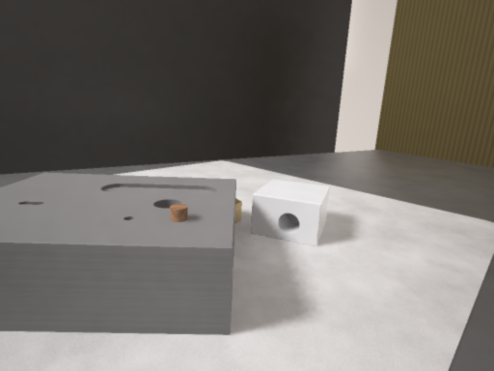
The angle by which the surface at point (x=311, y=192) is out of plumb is 90 degrees.
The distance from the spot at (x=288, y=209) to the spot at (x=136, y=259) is 6 in.
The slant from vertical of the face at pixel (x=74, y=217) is 90 degrees.
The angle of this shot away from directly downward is 75 degrees.
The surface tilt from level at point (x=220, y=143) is 90 degrees.
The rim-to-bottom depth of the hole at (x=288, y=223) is 1 in.
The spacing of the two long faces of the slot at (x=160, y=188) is 1 in.
